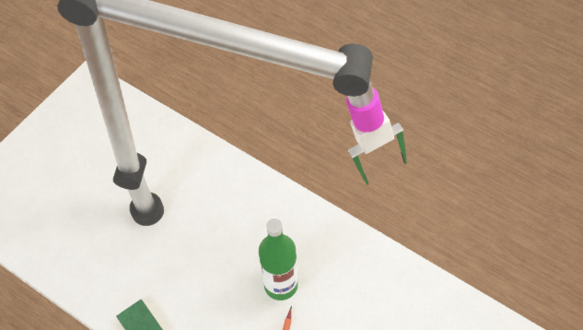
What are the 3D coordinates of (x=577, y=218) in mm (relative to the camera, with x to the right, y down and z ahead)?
(939, 177, 2413)

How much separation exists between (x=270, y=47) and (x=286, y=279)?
22.75 inches

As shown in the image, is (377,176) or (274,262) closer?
(274,262)

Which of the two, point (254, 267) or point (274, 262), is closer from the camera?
point (274, 262)

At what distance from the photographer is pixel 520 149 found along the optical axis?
2553mm

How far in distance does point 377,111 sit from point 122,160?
1.826 ft

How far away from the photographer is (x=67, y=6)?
110.8cm

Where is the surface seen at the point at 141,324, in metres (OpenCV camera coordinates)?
(-0.319, 0.340, 1.601)

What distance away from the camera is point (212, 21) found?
1.141 m

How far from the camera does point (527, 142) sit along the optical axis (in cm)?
256.7

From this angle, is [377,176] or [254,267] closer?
[254,267]

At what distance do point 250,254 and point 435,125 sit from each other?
3.756 feet

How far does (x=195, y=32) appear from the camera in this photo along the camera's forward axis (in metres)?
1.136

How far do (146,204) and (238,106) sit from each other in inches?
40.98

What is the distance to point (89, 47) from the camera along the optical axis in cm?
120.1

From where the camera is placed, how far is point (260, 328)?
1.612 meters

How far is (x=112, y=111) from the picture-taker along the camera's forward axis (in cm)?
136.2
